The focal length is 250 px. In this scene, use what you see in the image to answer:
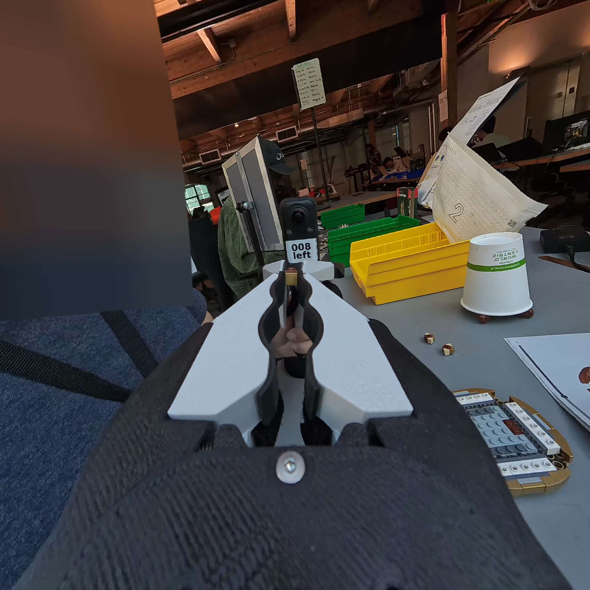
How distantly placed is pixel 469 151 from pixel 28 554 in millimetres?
739

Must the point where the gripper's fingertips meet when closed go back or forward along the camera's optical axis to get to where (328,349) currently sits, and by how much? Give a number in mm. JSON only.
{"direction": "back", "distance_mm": 70}

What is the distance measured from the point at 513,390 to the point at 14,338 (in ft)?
1.509

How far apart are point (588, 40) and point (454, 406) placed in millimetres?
8097

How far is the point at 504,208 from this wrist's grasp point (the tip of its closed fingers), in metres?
0.504

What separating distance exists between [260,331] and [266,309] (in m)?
0.014

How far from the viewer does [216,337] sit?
0.287ft

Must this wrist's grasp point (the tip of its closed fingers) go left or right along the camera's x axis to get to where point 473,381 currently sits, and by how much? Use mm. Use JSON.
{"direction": "right", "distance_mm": 221}

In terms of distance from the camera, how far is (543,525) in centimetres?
18.1

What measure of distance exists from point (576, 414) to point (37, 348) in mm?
458

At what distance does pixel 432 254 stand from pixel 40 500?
0.566 m

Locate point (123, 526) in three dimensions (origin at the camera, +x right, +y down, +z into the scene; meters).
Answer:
(-0.030, 0.040, 0.043)

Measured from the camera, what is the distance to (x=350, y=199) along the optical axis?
2191mm

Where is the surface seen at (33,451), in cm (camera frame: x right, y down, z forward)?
(-15.5, 9.3, 14.6)

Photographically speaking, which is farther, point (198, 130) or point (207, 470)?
point (198, 130)

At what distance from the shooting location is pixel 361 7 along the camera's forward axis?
3.805 metres

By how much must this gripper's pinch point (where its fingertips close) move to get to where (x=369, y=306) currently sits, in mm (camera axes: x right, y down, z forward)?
(166, 38, 394)

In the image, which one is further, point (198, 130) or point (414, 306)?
point (198, 130)

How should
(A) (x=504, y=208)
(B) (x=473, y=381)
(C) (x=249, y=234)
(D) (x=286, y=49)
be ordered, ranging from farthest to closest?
1. (D) (x=286, y=49)
2. (C) (x=249, y=234)
3. (A) (x=504, y=208)
4. (B) (x=473, y=381)

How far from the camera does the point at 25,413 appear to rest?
0.153 metres

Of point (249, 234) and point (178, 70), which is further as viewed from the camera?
point (178, 70)

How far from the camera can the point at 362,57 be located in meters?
4.096

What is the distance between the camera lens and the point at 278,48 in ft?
13.233

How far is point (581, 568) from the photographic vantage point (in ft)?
0.522

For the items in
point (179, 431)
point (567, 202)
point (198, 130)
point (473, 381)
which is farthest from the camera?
point (198, 130)

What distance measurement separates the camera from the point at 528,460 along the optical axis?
204 mm

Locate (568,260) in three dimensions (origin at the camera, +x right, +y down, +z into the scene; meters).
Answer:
(0.559, -0.070, 0.506)
